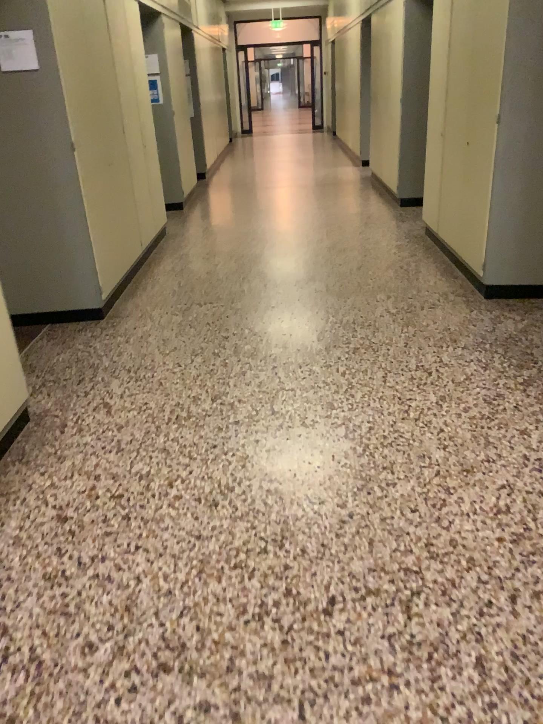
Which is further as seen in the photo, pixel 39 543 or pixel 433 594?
pixel 39 543

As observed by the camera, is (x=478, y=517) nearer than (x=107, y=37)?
Yes

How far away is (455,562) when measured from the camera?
194 centimetres

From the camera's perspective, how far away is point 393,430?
2.70 meters

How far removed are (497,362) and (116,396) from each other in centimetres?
206

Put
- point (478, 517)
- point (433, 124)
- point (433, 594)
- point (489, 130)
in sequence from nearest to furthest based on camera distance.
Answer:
point (433, 594), point (478, 517), point (489, 130), point (433, 124)

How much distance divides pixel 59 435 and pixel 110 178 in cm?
236

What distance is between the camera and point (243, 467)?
8.27 feet

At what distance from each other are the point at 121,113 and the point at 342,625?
4.34m

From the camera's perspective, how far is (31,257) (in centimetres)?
392

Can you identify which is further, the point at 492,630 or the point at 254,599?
the point at 254,599

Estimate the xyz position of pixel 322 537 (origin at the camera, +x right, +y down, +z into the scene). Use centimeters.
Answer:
(18, 64, 210)

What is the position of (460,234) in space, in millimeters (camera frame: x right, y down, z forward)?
(1422, -890, 4457)

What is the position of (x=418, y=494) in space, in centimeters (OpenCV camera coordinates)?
(56, 54, 228)

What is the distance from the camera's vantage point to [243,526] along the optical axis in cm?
218

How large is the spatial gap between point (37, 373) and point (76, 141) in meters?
1.54

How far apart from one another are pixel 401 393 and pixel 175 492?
125 centimetres

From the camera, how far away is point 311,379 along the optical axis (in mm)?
3203

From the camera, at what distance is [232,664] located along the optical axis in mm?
1663

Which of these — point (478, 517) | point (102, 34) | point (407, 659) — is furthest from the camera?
point (102, 34)

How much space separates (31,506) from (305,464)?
1111 mm

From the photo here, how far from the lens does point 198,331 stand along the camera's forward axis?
12.8 ft

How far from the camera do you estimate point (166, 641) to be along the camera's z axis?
5.71 ft
